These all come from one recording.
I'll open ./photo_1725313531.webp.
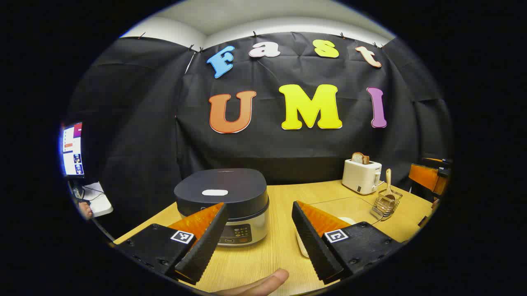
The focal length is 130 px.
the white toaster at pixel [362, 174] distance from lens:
0.432 metres
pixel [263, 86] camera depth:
0.660 metres
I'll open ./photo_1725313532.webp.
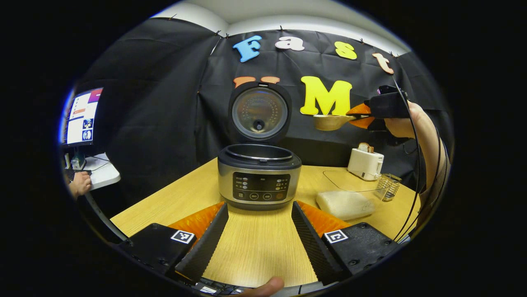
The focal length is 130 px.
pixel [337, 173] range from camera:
0.604 metres
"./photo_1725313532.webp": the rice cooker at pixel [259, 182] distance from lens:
0.242 metres
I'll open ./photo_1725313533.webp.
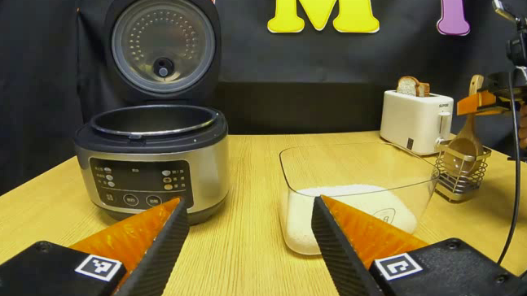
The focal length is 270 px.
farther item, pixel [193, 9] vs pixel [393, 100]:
pixel [393, 100]
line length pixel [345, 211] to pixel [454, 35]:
0.787 metres
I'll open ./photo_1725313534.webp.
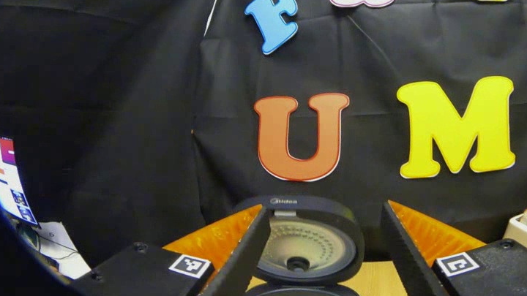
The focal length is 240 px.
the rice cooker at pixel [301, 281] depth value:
0.331 metres
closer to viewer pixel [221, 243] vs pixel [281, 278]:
pixel [221, 243]
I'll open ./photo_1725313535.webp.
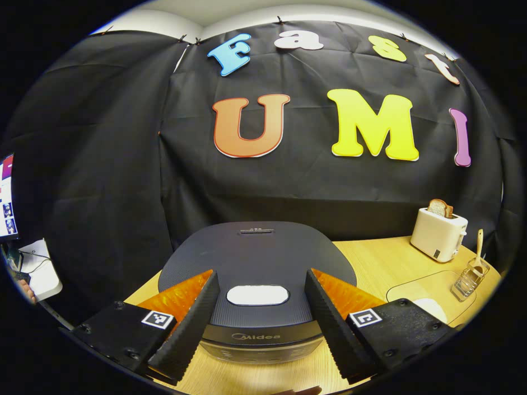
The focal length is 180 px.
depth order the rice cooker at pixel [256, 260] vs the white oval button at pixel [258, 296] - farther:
the rice cooker
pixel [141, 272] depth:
0.587 metres
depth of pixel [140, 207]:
0.599 metres
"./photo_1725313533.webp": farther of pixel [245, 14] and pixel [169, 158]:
pixel [245, 14]
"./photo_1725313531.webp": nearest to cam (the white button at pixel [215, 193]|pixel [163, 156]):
the white button at pixel [215, 193]
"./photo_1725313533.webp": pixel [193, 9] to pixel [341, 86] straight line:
0.475 metres
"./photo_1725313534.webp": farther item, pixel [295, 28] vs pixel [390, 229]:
pixel [295, 28]
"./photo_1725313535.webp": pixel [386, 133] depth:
0.441 metres
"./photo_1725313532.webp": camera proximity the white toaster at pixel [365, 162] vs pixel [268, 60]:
the white toaster at pixel [365, 162]
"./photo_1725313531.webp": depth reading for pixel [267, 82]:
0.653 metres
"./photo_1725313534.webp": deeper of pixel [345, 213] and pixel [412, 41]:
pixel [412, 41]
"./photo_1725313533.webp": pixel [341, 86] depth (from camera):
0.683 metres
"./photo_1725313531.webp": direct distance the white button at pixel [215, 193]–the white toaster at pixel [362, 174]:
0.560 metres
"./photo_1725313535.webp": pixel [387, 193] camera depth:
0.485 metres
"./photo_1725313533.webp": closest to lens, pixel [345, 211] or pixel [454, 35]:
pixel [345, 211]
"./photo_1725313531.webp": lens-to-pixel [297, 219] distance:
0.118 metres
